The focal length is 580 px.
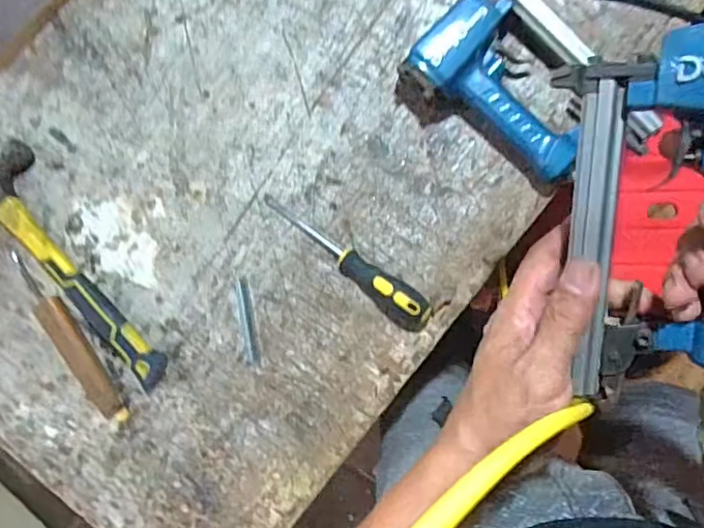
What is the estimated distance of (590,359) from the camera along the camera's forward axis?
324 mm

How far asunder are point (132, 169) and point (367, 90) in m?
0.25

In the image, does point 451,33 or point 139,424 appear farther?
point 139,424

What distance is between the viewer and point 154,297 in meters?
0.59

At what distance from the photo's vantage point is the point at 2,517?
4.353 ft

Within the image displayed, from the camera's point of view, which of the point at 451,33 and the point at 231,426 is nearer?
the point at 451,33

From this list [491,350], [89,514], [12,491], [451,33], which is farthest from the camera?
[12,491]

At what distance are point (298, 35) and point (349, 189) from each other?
0.15m

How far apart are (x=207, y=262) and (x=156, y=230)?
6.3 cm

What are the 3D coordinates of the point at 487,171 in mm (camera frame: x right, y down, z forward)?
(124, -85, 530)

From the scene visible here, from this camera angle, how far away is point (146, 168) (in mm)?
582

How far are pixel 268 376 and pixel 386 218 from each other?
195 millimetres

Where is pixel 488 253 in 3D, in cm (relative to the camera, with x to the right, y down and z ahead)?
(12.6, -1.0, 53.5)

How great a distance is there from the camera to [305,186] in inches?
21.97

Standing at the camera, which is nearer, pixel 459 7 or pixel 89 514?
pixel 459 7

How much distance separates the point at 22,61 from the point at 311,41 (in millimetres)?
301

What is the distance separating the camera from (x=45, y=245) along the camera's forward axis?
0.59m

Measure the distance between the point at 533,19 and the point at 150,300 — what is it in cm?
44.3

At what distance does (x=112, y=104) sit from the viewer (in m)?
0.58

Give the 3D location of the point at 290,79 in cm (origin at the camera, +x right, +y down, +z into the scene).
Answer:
(-5.9, -17.7, 55.4)

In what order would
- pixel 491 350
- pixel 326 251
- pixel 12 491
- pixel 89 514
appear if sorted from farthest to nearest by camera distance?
pixel 12 491 → pixel 89 514 → pixel 326 251 → pixel 491 350

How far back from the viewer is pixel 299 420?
0.57m

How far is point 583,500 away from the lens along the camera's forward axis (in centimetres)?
42.9
